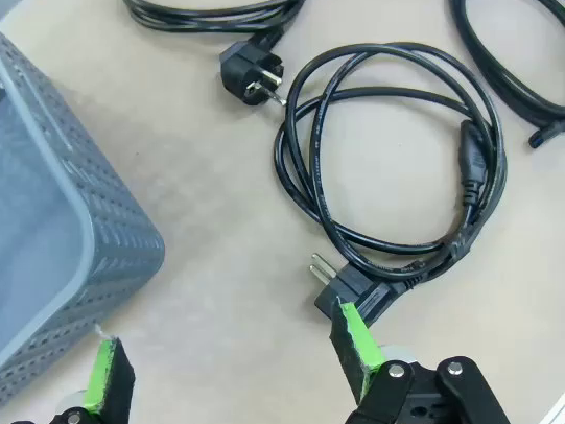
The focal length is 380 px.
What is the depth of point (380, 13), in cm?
24.6
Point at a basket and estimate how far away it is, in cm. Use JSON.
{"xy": [25, 240], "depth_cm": 25.7}
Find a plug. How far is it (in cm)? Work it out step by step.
Pixel: (253, 70)
Opposite edges: (220, 73), (283, 73)
Size in pixels = 283 - 220 = 63 px
True size ≈ 4.0 cm
Depth = focal length * true size / size in pixels = 380 * 4.0 / 63 = 24.1 cm
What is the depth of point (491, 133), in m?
0.212
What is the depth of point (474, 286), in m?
0.224
